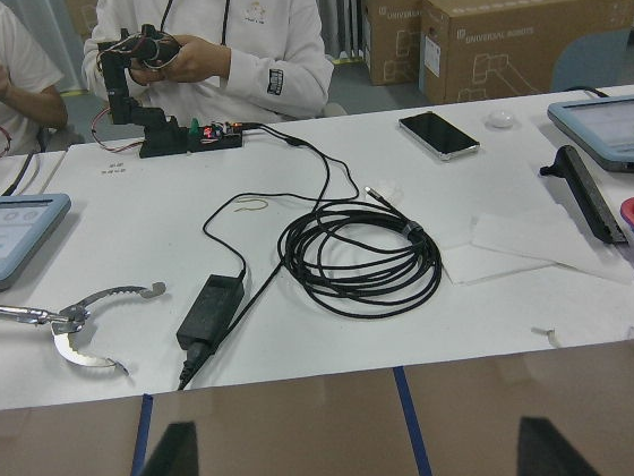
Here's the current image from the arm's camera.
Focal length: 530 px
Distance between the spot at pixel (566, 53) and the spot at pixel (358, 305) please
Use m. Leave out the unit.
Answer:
2.344
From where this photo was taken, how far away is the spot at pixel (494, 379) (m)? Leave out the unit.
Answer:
0.480
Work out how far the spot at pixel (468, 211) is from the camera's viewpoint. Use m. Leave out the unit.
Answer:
0.793
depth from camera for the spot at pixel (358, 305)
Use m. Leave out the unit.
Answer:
0.664
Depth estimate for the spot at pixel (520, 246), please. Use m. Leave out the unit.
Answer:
0.724
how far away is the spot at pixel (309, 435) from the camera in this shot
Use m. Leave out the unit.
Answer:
0.452
